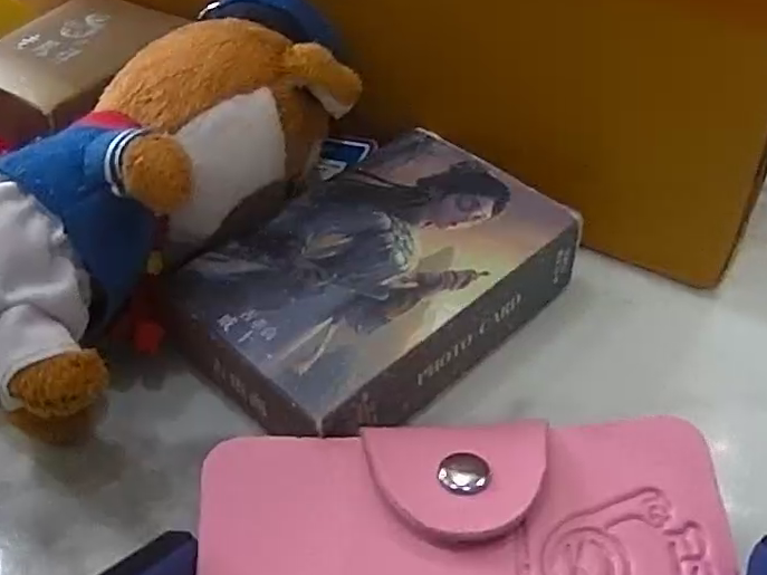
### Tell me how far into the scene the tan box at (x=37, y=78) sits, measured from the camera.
Close to 7.9 inches.

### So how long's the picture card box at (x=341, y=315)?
Somewhere around 3.5 inches.

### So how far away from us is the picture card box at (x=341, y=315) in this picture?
It's roughly 6.9 inches from the lens.

